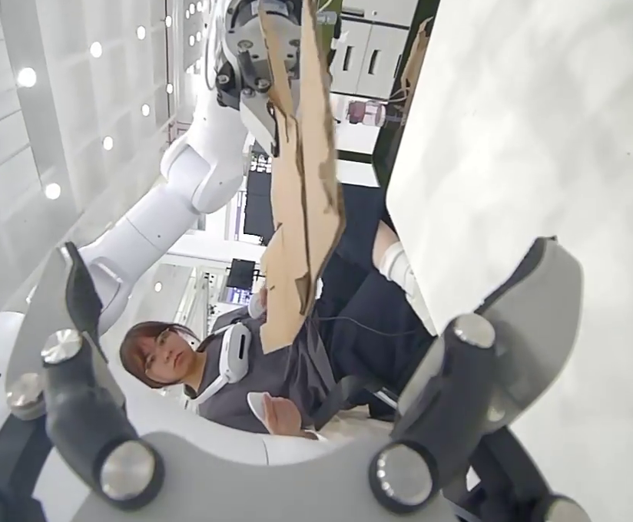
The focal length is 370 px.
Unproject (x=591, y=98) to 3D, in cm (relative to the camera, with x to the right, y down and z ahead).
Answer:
(20.5, -12.0, 26.1)

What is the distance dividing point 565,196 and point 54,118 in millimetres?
5555

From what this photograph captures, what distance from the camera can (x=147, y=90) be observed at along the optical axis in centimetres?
595.2

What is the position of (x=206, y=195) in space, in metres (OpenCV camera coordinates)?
(-0.162, -0.098, 0.511)

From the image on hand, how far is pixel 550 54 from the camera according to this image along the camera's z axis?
299mm

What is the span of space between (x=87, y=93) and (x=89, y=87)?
8.4 centimetres

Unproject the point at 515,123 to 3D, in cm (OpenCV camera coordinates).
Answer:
(19.3, -13.3, 34.6)

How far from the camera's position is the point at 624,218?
239mm

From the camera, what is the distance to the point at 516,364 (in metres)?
0.077

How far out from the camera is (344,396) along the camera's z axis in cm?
83.2

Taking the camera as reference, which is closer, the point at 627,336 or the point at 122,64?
the point at 627,336

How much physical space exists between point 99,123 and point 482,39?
6.129 meters

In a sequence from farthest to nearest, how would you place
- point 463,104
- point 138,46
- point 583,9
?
point 138,46, point 463,104, point 583,9

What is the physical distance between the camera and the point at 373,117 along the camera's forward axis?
42.49 inches

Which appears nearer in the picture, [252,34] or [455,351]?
[455,351]

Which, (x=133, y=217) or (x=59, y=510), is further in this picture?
(x=133, y=217)

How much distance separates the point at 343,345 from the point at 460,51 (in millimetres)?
687

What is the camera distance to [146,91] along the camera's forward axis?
19.411 feet

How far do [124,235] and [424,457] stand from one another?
1.810ft

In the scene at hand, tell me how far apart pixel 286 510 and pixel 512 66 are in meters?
0.425

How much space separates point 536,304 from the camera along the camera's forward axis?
7.9 centimetres

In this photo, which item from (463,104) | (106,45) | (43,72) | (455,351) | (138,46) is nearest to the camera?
(455,351)

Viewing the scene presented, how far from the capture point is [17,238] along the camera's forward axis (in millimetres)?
4174
